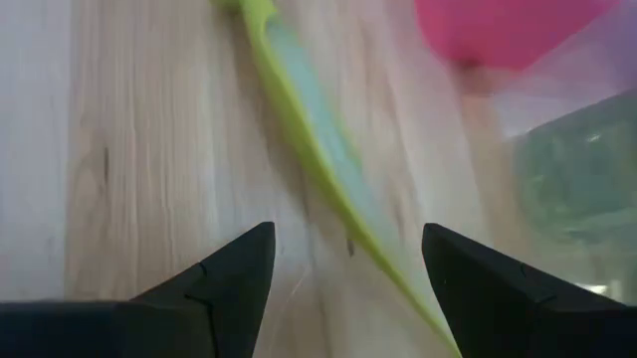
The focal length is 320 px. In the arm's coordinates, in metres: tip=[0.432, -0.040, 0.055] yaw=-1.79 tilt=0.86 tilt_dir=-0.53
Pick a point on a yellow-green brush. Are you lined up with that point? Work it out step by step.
Yellow-green brush: at (309, 129)
Spot straight below the gripper: (334, 245)
Offset right in the image ≈ -0.014 m
Offset up in the image ≈ 0.040 m
Image right, in the arm's axes = (cos(yaw), sin(yaw)) = (cos(-1.79), sin(-1.79)) = (-0.217, -0.976)
Image up, in the arm's axes = (-sin(yaw), cos(yaw)) = (0.976, -0.217)
Move = offset right × image right + offset up × image up = -0.014 × (-0.217, -0.976) + 0.040 × (0.976, -0.217) = (0.042, 0.005) m
Goal = tip + move = (0.432, -0.040) + (0.042, 0.005) = (0.474, -0.035) m
Length of the move = √(0.042² + 0.005²) = 0.042 m
Lined up (within 0.02 m)? 0.042 ≥ 0.02, so no
